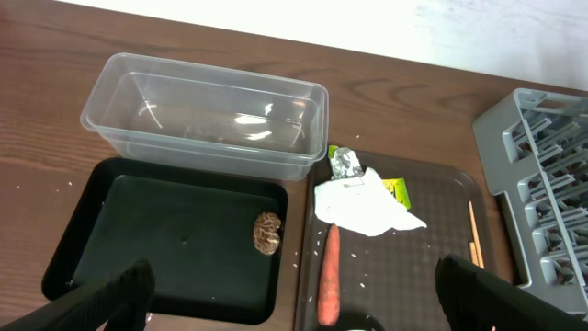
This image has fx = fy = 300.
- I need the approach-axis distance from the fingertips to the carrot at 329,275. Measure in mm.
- Looks like 225 mm.
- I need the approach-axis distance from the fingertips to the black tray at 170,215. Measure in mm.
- Looks like 282 mm.
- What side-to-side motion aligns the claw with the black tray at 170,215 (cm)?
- Close to 18.1 cm left.
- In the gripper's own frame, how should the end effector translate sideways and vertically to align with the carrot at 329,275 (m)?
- It's 0.045 m right and 0.237 m down in the gripper's frame.
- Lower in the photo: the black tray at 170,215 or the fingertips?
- In the photo, the fingertips appear lower than the black tray at 170,215.
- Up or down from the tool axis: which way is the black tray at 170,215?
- You'd move down.
